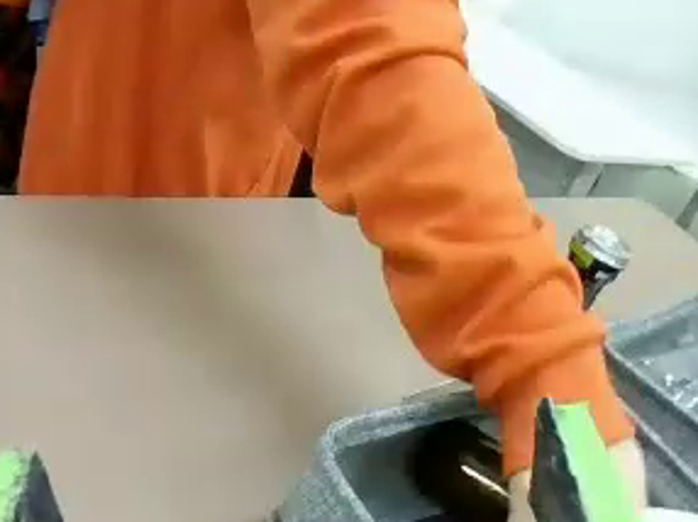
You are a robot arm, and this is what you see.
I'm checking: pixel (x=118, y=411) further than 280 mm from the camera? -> Yep.
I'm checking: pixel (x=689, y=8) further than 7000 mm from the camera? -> Nope.
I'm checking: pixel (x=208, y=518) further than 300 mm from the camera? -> Yep.
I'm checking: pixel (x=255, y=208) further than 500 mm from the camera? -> Yep.
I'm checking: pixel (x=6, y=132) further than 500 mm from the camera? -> Yep.
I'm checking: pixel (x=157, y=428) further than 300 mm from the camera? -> Yep.
